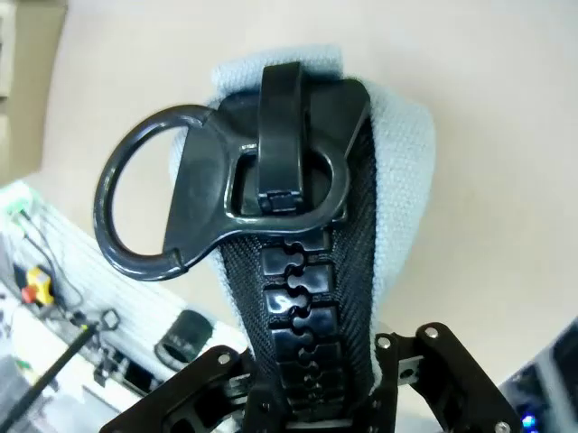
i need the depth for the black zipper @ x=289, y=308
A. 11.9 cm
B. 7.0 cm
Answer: B.
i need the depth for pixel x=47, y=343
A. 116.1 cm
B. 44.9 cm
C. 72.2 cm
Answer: C.
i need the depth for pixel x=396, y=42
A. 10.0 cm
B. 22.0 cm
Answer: B.
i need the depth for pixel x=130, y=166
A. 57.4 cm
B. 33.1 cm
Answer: B.
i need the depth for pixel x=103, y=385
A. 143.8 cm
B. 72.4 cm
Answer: B.
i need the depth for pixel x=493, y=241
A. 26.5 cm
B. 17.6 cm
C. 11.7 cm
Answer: A.
